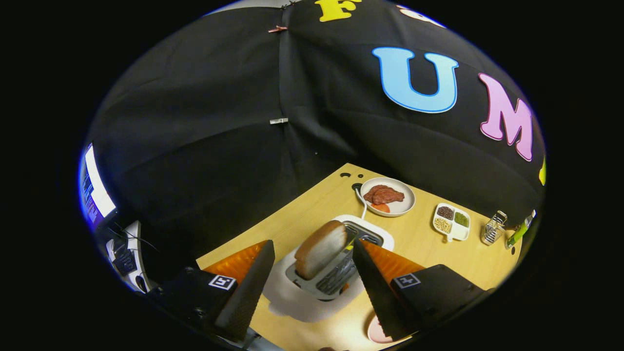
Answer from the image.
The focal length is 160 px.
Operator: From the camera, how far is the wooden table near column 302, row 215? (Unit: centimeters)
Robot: 48.6 centimeters
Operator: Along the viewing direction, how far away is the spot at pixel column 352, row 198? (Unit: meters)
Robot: 0.539 meters
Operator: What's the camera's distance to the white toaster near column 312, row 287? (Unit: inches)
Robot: 6.0 inches
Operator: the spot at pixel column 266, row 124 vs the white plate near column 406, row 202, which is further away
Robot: the spot at pixel column 266, row 124
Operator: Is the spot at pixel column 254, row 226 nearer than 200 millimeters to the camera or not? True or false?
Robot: false
